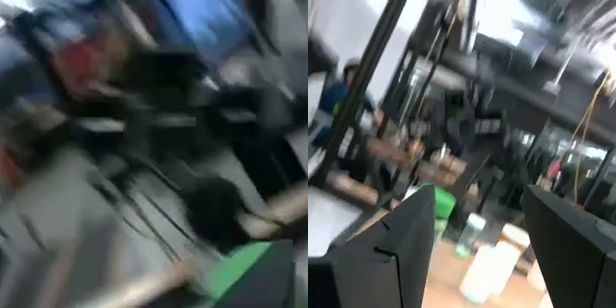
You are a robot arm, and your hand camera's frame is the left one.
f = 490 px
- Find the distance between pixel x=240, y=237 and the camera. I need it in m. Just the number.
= 0.716
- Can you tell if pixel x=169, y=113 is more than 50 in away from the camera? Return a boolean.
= False
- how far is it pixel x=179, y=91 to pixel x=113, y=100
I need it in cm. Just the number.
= 6.5
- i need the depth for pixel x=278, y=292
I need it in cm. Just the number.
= 7.6
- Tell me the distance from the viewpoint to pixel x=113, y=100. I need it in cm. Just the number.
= 49.9
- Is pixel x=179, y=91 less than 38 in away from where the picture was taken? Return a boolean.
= True
